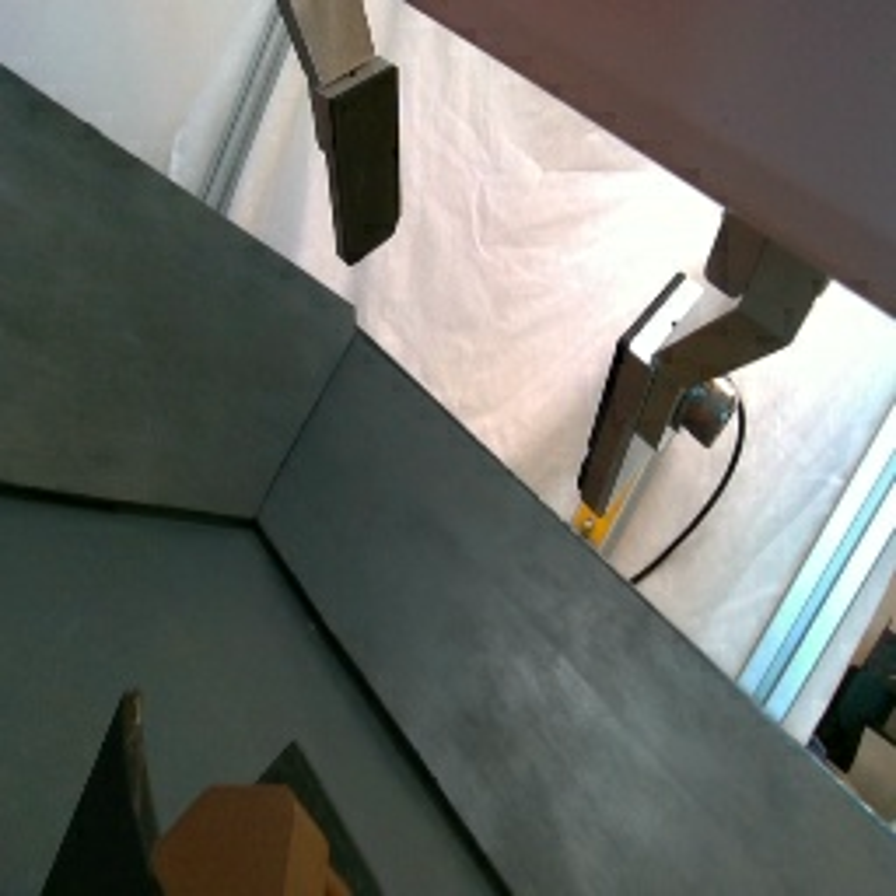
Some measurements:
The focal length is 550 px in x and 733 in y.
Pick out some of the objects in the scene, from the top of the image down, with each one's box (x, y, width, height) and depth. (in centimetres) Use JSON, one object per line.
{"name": "black plastic part", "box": [315, 60, 87, 202], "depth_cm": 12.7}
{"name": "black plastic part", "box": [578, 273, 108, 238], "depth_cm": 12.0}
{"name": "black plastic part", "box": [42, 693, 119, 203], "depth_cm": 17.7}
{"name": "brown wooden block", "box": [154, 784, 175, 112], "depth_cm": 15.4}

